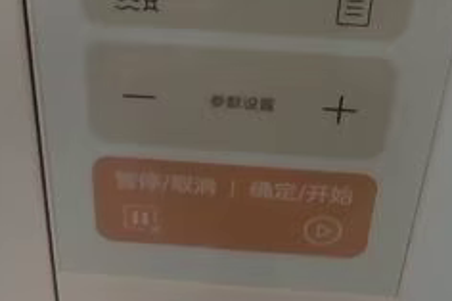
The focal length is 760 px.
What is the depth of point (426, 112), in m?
0.14
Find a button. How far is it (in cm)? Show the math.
Pixel: (154, 96)
Endpoints: (88, 92), (389, 110)
Apparent size = √((389 - 88)² + (110 - 92)²) = 302 px
True size ≈ 5.8 cm
Distance = focal length × true size / apparent size = 760 × 5.8 / 302 = 14.6 cm
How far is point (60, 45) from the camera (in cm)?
14.3
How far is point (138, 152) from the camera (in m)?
0.15
